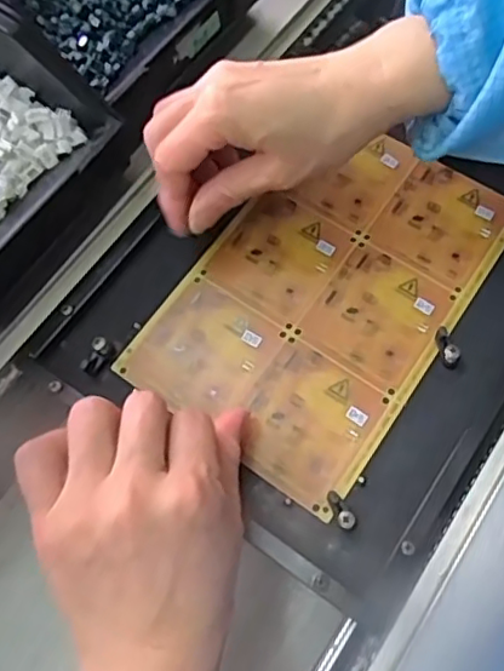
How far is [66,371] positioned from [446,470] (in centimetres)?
21.0

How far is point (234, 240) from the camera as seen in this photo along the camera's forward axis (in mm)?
403

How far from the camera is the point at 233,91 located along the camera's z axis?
31.4 cm

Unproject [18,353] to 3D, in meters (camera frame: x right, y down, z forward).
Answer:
(-0.126, 0.008, 0.391)

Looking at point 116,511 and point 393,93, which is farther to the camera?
point 393,93

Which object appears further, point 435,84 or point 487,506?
point 487,506

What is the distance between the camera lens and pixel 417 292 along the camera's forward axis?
380 millimetres

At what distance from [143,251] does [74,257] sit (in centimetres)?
4.1

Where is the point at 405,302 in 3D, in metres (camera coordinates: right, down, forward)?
(0.087, -0.019, 0.378)

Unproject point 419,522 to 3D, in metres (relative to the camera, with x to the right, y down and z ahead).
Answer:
(0.084, 0.092, 0.341)

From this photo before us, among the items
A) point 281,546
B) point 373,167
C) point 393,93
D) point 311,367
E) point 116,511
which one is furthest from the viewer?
point 373,167

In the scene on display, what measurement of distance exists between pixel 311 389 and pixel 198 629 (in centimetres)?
13.1

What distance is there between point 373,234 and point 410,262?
0.03 metres

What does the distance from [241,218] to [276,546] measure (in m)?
0.18

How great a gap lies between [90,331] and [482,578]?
0.790 feet

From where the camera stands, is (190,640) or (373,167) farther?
(373,167)

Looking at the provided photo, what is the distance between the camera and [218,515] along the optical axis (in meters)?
0.29

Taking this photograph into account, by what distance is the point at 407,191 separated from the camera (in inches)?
15.81

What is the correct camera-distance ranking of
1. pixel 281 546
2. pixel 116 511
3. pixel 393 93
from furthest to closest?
1. pixel 281 546
2. pixel 393 93
3. pixel 116 511

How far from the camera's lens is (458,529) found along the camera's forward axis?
1.088ft

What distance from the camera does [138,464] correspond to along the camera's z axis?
11.34 inches

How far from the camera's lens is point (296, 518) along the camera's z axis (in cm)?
34.8

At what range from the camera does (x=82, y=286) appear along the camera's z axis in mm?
403
